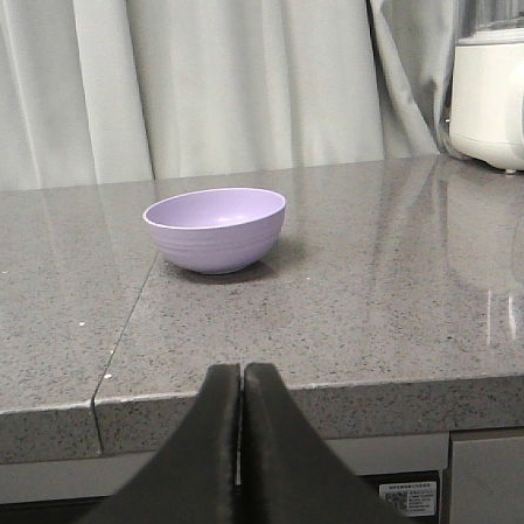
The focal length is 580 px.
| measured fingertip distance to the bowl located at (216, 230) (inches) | 14.3 |
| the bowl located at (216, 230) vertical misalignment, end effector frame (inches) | down: 3.0 |
